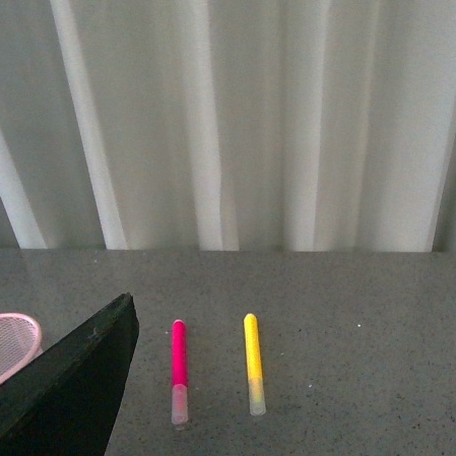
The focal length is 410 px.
- The pink pen at (180,377) sideways from the fingers: how far?
- left 9.6 cm
- How far does the hand need to go straight ahead to be even with the pink pen at (180,377)?
- 20.7 cm
- Please tell me how far I should go up or down in the gripper frame to center on the pink pen at (180,377).
- down 28.9 cm
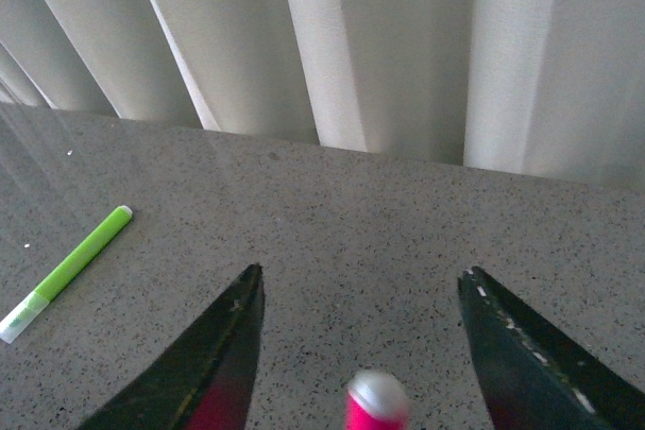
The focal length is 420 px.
- The green marker at (44,294) sideways from the fingers: how far?
- left 22.2 cm
- How far does the hand need to go straight ahead to be even with the green marker at (44,294)?
- 16.0 cm
- Please tell me how far I should go up or down in the gripper frame to center on the green marker at (44,294).
- down 17.0 cm
